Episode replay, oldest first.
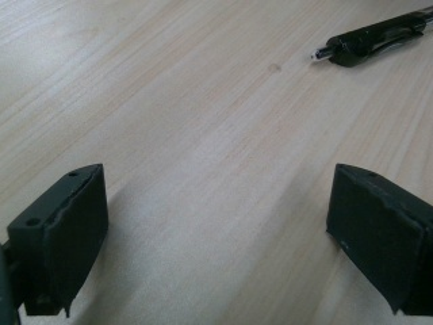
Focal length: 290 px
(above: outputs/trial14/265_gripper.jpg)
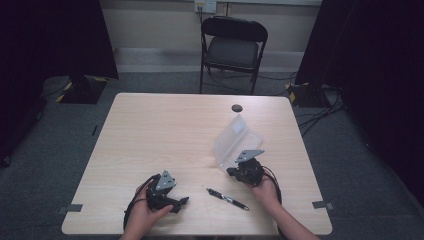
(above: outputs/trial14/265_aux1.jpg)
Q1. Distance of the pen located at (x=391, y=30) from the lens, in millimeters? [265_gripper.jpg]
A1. 149 millimeters

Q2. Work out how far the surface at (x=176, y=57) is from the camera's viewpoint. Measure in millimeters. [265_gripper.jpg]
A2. 143 millimeters

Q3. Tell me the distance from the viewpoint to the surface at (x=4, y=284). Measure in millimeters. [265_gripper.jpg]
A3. 49 millimeters

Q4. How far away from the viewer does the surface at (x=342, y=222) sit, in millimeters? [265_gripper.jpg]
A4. 88 millimeters

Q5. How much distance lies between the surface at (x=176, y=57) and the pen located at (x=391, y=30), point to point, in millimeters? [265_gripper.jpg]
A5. 105 millimeters

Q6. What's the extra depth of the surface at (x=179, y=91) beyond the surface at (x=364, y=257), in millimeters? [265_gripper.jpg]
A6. 53 millimeters

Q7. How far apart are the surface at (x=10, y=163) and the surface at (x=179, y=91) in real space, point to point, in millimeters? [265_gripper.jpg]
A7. 76 millimeters

